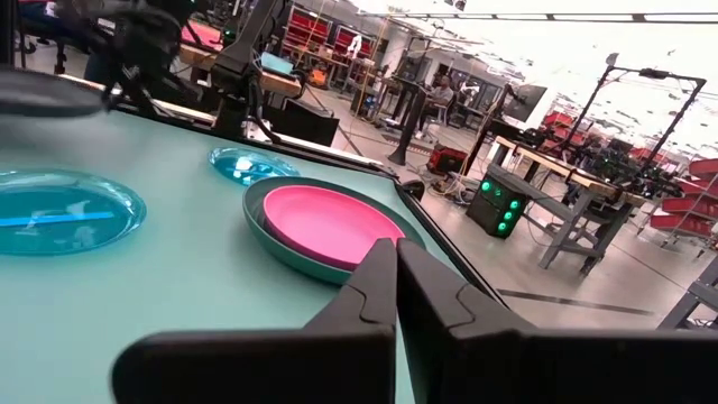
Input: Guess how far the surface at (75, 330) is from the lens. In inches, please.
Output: 10.1
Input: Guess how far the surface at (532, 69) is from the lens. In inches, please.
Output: 188.8
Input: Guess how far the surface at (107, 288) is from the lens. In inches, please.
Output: 11.8
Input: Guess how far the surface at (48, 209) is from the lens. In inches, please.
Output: 14.2
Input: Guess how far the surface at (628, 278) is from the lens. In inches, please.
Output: 149.1
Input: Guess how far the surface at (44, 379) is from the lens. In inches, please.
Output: 8.7
